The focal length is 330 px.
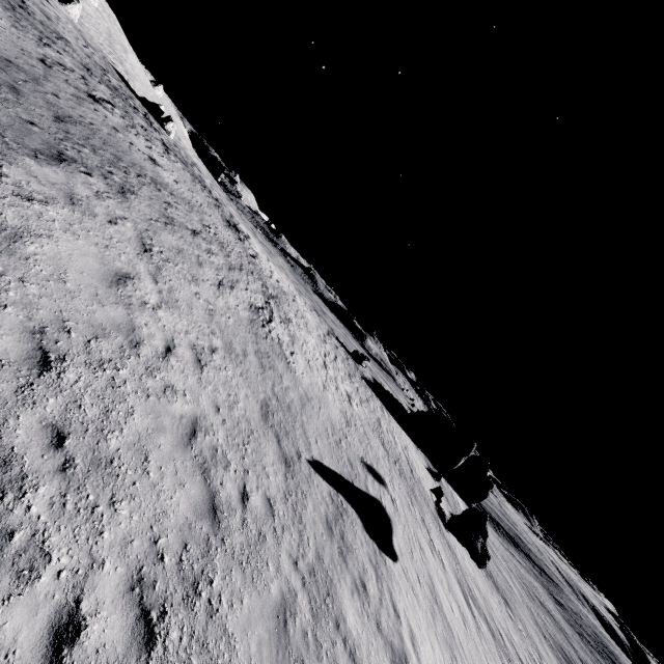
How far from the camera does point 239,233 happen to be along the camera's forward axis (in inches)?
992

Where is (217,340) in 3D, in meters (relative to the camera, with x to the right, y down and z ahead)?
(-3.84, 0.30, 11.12)

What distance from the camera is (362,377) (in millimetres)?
35688

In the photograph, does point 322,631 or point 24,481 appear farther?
point 322,631

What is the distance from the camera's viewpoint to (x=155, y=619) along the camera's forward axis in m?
4.49

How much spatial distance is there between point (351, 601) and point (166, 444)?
22.2 feet

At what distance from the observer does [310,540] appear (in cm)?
905

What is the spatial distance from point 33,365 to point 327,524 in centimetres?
884

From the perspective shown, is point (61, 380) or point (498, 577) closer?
point (61, 380)

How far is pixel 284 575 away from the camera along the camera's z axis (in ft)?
23.8

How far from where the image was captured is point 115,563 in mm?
4465

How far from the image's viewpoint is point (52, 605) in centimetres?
367

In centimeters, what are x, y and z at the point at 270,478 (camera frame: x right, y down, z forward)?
(-169, 401, 908)

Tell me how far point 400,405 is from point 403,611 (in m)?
45.4

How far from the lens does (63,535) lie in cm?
414

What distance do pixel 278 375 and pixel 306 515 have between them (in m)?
5.93

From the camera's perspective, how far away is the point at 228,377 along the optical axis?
33.9ft

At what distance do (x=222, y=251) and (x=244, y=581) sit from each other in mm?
14437

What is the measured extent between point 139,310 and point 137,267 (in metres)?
1.75

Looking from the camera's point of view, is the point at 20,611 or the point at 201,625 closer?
the point at 20,611

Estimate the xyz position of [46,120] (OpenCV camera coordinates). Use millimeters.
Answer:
(-8287, -6121, 9625)

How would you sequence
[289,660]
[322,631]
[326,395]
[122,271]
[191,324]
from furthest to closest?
1. [326,395]
2. [191,324]
3. [122,271]
4. [322,631]
5. [289,660]

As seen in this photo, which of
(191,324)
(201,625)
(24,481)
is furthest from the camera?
(191,324)
